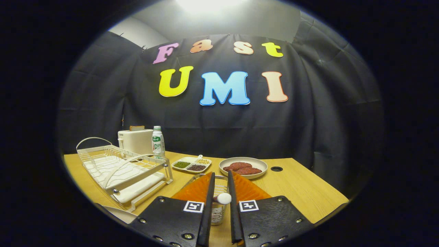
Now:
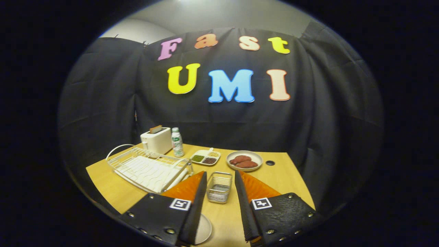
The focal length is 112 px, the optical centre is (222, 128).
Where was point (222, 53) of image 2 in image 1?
[216, 56]
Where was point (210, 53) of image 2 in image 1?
[204, 56]
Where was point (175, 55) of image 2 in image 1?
[169, 59]
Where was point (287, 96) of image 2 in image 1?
[285, 97]
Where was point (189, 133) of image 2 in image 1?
[177, 140]
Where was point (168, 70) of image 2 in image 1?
[161, 73]
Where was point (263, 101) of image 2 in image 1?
[259, 104]
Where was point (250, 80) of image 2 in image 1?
[245, 81]
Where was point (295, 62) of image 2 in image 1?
[289, 65]
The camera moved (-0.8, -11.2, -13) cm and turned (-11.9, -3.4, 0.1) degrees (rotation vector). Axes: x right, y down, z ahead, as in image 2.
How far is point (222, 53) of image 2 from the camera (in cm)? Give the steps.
Same point in image 1: (216, 56)
Lens distortion: too large to triangulate
Depth by eye ≈ 74.9 cm
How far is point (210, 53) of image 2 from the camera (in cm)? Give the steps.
Same point in image 1: (204, 56)
Lens distortion: too large to triangulate
Depth by eye ≈ 75.9 cm
